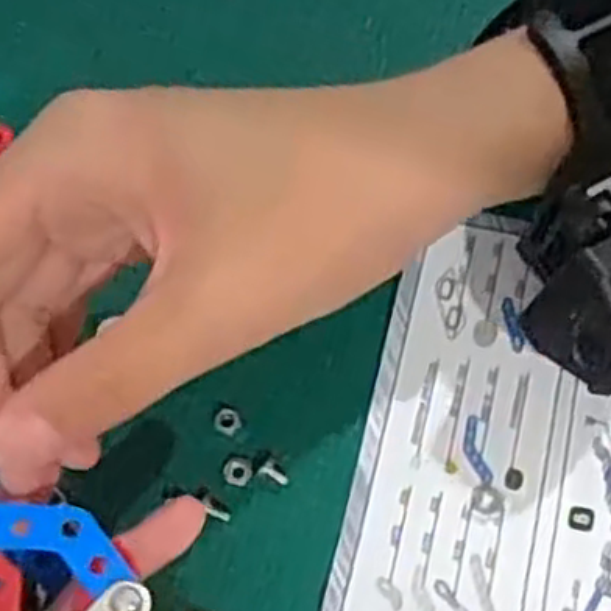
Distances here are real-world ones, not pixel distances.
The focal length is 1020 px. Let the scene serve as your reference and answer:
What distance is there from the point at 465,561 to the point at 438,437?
3.3cm

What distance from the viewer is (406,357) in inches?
10.92

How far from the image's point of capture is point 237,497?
0.263 meters

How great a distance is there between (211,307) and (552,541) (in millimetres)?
110

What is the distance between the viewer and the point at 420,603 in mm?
249

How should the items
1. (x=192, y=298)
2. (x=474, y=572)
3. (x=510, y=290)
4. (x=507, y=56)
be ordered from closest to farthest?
(x=192, y=298) → (x=507, y=56) → (x=474, y=572) → (x=510, y=290)

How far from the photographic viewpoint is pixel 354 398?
27.8cm

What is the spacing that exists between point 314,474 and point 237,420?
0.081ft

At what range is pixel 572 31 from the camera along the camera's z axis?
0.228 m

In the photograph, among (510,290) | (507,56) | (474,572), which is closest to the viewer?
(507,56)

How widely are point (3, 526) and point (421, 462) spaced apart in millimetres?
108

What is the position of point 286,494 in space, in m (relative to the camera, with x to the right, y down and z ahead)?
(-0.005, 0.050, 0.266)

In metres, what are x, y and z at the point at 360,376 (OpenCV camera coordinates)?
(0.015, 0.020, 0.279)

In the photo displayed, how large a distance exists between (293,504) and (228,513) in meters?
0.017

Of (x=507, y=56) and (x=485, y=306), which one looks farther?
(x=485, y=306)

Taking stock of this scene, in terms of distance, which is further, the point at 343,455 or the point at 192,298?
the point at 343,455

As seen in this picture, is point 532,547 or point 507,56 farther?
point 532,547

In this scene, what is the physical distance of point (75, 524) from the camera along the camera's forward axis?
21.7cm

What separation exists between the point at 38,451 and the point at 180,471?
0.061 m

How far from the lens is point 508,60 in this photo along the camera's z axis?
22.9 cm

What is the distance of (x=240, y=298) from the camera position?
8.34 inches

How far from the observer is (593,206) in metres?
0.245

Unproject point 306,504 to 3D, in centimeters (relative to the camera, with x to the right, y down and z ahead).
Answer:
(0.0, 5.2, 26.6)
